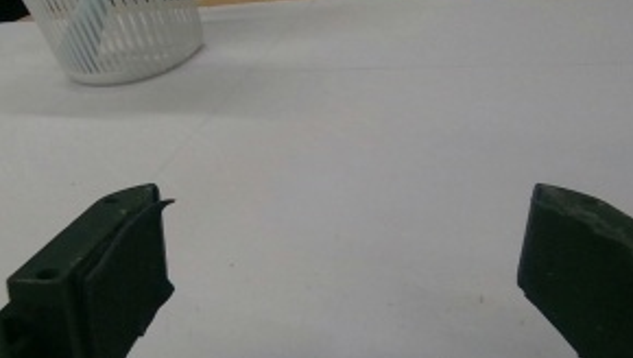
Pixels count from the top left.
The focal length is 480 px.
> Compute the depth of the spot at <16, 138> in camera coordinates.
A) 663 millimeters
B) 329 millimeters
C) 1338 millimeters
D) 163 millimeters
B) 329 millimeters
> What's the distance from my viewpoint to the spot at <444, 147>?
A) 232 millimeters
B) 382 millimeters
A) 232 millimeters
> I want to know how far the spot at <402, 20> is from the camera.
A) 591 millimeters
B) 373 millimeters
B) 373 millimeters
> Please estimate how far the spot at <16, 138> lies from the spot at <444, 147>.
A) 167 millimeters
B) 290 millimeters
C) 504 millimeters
B) 290 millimeters
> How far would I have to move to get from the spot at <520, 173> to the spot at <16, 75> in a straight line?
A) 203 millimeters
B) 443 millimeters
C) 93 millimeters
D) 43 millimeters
B) 443 millimeters
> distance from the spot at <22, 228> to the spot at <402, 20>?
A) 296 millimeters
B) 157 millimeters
A) 296 millimeters
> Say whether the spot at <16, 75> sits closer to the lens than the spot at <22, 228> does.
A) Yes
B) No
B) No
